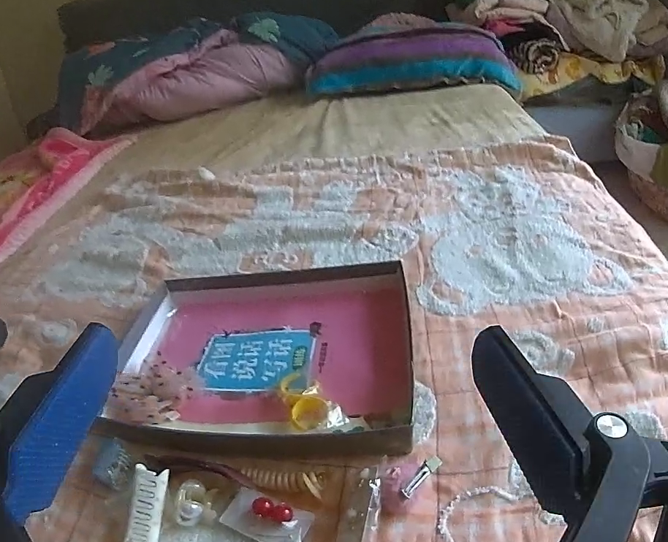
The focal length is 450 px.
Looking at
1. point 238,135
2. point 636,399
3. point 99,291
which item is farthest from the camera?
point 238,135

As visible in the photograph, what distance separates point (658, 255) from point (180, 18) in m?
2.214

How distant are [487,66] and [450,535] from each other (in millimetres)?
1221

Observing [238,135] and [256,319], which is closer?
[256,319]

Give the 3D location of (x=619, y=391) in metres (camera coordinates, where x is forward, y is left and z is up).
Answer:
(0.345, -0.264, -0.121)

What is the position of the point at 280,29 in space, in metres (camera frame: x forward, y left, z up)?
(1.290, 0.165, 0.774)

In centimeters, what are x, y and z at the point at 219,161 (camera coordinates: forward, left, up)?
(98.3, 26.2, 24.8)

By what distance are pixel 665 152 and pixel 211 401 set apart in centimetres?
143.0

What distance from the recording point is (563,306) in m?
0.445

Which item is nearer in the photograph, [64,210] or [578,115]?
[64,210]

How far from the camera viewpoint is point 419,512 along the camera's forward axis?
308 millimetres

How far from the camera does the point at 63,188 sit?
0.976 metres

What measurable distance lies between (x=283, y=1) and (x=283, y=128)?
3.798ft

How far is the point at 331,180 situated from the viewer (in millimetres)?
802

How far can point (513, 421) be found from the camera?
98 mm

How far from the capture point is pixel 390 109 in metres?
1.104

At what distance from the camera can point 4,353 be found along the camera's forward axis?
0.504 m

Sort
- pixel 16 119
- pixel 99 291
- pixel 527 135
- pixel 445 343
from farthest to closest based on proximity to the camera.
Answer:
pixel 16 119, pixel 527 135, pixel 99 291, pixel 445 343

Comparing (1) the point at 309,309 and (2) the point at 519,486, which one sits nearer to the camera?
(2) the point at 519,486

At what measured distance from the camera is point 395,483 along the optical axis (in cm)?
30.3

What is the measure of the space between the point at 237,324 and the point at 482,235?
0.339 metres

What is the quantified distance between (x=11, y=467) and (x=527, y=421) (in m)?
0.106

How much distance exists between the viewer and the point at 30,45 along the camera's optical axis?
6.855 feet
